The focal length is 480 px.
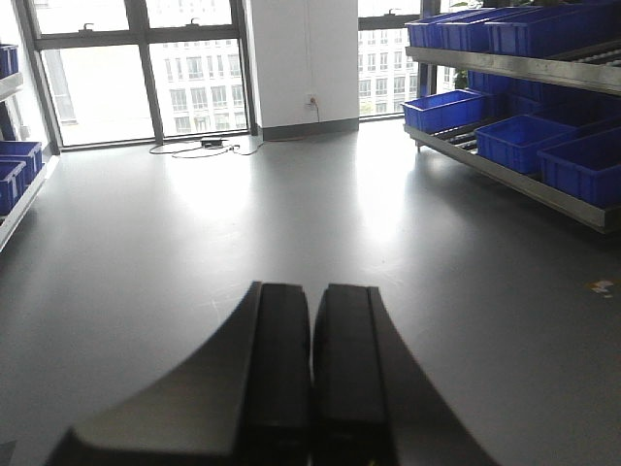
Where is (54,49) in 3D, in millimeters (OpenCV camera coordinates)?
(-1904, -1252, 3748)

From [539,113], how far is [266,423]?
2887 millimetres

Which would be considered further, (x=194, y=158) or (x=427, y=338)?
(x=194, y=158)

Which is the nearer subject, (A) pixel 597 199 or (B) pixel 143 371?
(B) pixel 143 371

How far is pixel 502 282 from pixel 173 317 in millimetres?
1201

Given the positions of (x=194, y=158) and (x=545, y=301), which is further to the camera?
(x=194, y=158)

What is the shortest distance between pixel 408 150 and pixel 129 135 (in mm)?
2323

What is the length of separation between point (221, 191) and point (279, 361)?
111.92 inches

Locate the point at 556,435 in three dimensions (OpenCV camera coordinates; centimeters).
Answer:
(61.0, 53.4, 115.2)

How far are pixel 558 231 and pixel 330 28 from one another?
96.97 inches

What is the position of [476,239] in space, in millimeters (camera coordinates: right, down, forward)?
(775, 122, 2120)

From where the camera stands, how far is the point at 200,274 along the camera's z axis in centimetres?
196.7

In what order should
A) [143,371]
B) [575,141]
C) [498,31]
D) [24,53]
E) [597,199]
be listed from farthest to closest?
[24,53] → [498,31] → [575,141] → [597,199] → [143,371]

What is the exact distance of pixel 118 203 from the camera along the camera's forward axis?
2.812 meters

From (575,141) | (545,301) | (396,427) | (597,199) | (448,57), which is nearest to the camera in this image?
(396,427)

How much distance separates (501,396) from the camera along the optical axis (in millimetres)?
1280

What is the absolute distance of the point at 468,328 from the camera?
1.547 metres

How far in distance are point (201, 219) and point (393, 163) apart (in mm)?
1381

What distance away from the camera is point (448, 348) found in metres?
1.466

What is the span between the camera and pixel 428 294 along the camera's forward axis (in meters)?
1.744

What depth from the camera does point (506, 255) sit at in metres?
1.972

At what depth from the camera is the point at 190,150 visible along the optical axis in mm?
3842

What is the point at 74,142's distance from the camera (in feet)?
13.113
